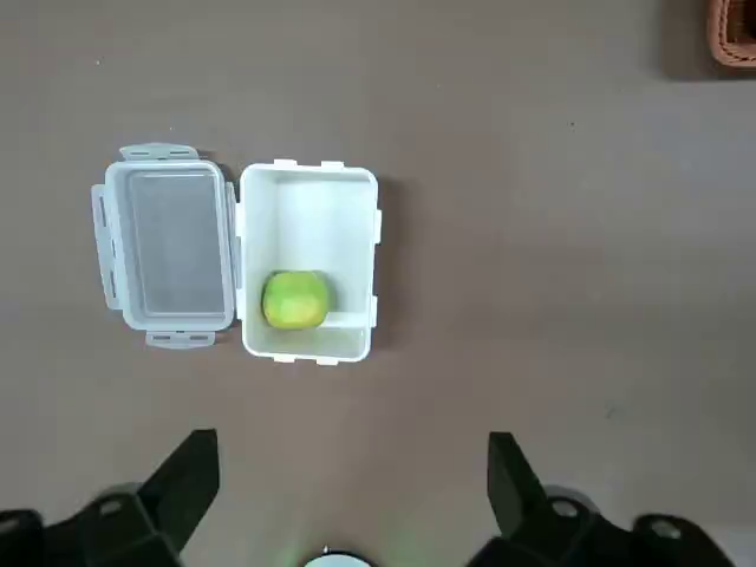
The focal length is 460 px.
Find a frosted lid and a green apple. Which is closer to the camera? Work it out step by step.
Frosted lid: pixel (177, 247), depth ≈ 61.6 cm
Green apple: pixel (295, 299), depth ≈ 54.0 cm
Compare the depths: 54.0 < 61.6
Answer: green apple
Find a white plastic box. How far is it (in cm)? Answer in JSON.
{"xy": [310, 230], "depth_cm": 60.2}
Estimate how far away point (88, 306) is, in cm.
64.0
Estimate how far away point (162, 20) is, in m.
0.561
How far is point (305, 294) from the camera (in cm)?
54.5
